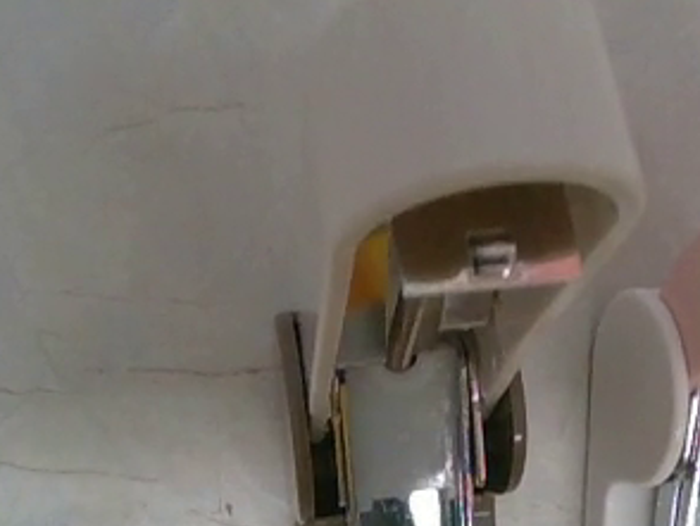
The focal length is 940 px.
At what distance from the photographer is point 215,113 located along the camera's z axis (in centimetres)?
12.2

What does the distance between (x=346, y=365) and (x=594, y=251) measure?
0.04m

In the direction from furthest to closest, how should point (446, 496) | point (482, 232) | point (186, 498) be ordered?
point (186, 498)
point (446, 496)
point (482, 232)

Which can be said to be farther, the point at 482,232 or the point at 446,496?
the point at 446,496

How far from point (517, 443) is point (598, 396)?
2.5 cm

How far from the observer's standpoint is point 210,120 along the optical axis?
0.12 metres

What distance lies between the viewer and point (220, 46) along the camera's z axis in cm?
12.1

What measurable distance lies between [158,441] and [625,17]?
8.5cm

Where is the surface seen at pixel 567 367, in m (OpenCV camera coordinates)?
(0.032, 0.015, 0.133)

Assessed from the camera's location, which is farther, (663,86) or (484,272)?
(663,86)

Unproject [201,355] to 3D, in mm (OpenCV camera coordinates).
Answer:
(-19, 12, 126)

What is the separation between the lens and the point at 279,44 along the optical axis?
122mm

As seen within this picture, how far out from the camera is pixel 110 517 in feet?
0.42

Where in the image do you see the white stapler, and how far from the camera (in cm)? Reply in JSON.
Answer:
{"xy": [458, 124], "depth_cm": 5.5}

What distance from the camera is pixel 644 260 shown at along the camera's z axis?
13.2 centimetres

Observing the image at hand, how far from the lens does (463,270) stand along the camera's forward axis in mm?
66

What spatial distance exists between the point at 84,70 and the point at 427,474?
6.5 centimetres

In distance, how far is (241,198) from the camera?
0.406ft
